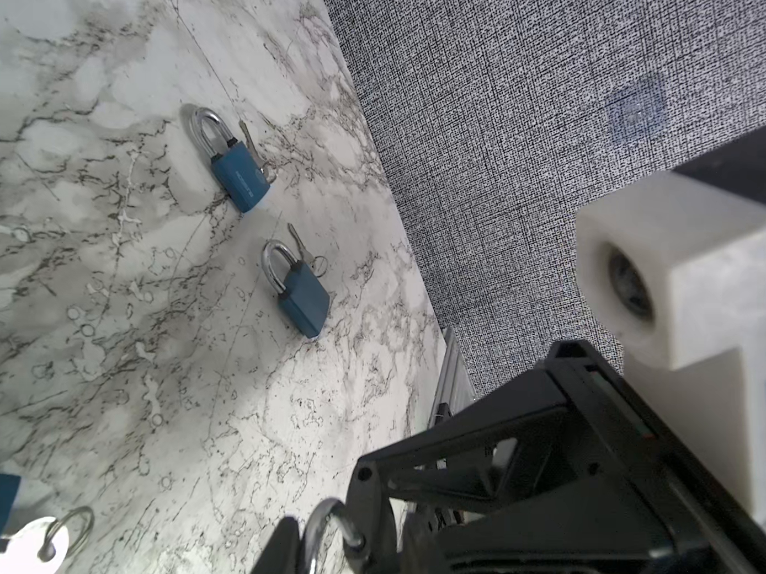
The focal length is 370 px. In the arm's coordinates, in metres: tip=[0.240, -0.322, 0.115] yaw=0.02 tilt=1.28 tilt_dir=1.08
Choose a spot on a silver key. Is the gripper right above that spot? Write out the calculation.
Silver key: at (19, 565)
Going straight down, the gripper lands at: (106, 546)
Gap right in the image: about -0.027 m
Gap up in the image: about -0.004 m
Image right, in the arm's axes = (cos(yaw), sin(yaw)) = (cos(0.02), sin(0.02)) = (1.000, 0.020)
Image up, in the arm's axes = (-sin(yaw), cos(yaw)) = (-0.020, 1.000)
Move = gap right * image right + gap up * image up = -0.027 * (1.000, 0.020) + (-0.004) * (-0.020, 1.000) = (-0.027, -0.005) m
Goal = tip + move = (0.240, -0.322) + (-0.027, -0.005) = (0.213, -0.327) m
Length of the move = sqrt((-0.027)^2 + (-0.005)^2) = 0.027 m
Lined up (within 0.02 m)? 0.027 >= 0.02, so no
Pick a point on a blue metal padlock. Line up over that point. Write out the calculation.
Blue metal padlock: at (302, 294)
Going straight down, the gripper lands at: (106, 546)
Gap right in the image: about 0.086 m
Gap up in the image: about 0.152 m
Image right, in the arm's axes = (cos(yaw), sin(yaw)) = (cos(0.02), sin(0.02)) = (1.000, 0.020)
Image up, in the arm's axes = (-sin(yaw), cos(yaw)) = (-0.020, 1.000)
Move = gap right * image right + gap up * image up = 0.086 * (1.000, 0.020) + 0.152 * (-0.020, 1.000) = (0.083, 0.154) m
Goal = tip + move = (0.240, -0.322) + (0.083, 0.154) = (0.323, -0.168) m
Length of the move = sqrt(0.083^2 + 0.154^2) = 0.175 m
Already lined up (within 0.02 m)? 0.175 >= 0.02, so no
